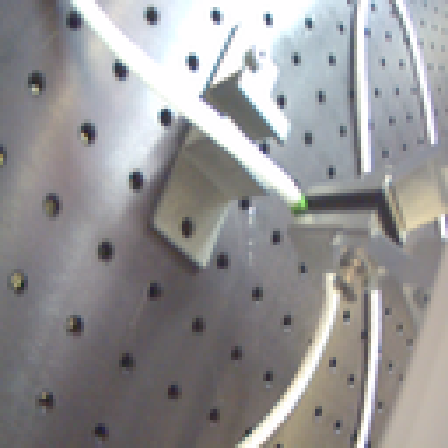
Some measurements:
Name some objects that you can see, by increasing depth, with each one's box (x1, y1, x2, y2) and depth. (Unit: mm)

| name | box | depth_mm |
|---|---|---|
| metal bracket | [206, 28, 290, 144] | 135 |
| metal bracket | [154, 130, 266, 266] | 148 |
| white cable | [354, 0, 371, 175] | 221 |

